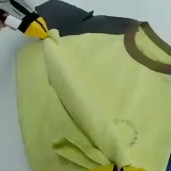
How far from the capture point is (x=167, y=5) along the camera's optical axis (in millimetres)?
263

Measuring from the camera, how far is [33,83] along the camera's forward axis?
8.25 inches

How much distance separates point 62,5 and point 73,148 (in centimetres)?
41.1

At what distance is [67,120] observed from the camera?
0.159 m

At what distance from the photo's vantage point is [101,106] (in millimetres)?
155

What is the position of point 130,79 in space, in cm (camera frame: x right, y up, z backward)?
(5.7, 0.8, -16.5)

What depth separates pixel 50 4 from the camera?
0.427m

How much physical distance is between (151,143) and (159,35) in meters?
0.190

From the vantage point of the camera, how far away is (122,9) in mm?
277

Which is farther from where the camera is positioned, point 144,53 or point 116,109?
point 144,53

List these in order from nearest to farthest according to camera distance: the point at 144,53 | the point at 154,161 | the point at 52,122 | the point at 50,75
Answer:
1. the point at 154,161
2. the point at 52,122
3. the point at 144,53
4. the point at 50,75

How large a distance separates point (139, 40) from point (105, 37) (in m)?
0.060

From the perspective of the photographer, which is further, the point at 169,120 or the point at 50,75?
the point at 50,75

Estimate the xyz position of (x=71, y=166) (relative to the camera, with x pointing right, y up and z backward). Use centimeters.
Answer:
(-2.0, -8.6, -12.6)

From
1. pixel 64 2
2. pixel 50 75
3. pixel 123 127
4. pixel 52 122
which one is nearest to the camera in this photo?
pixel 123 127

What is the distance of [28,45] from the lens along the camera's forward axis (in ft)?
0.939

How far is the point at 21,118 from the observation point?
181 millimetres

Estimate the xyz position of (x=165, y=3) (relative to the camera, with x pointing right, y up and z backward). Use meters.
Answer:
(0.194, 0.239, -0.270)

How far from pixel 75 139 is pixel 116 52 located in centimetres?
13.7

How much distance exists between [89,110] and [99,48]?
10.8 cm

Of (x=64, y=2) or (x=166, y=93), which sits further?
(x=64, y=2)

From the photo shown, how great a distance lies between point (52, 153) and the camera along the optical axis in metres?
0.141

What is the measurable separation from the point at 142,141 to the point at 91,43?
0.174 metres
